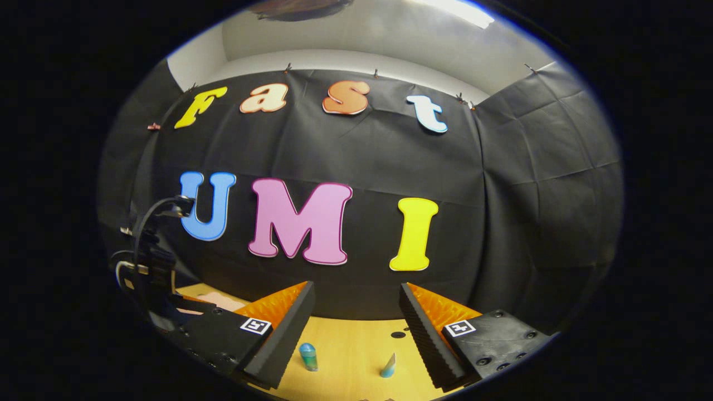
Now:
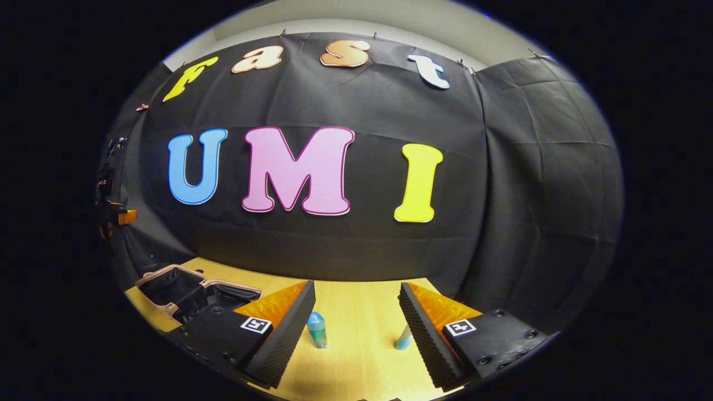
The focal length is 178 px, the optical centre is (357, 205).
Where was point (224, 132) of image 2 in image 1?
[233, 178]
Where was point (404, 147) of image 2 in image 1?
[400, 201]
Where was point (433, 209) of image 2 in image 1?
[428, 258]
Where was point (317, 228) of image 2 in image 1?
[316, 274]
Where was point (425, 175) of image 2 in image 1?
[420, 228]
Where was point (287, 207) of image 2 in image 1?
[289, 255]
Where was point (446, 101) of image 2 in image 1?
[444, 146]
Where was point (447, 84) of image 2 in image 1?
[444, 127]
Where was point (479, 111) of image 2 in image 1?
[477, 153]
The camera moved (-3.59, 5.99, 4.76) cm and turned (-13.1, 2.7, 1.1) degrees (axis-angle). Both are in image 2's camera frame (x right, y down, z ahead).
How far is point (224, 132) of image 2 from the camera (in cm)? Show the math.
Same point in image 1: (233, 178)
Lens distortion: too large to triangulate
Depth by eye ≈ 43.6 cm
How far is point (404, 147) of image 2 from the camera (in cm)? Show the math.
Same point in image 1: (400, 201)
Lens distortion: too large to triangulate
Depth by eye ≈ 55.5 cm
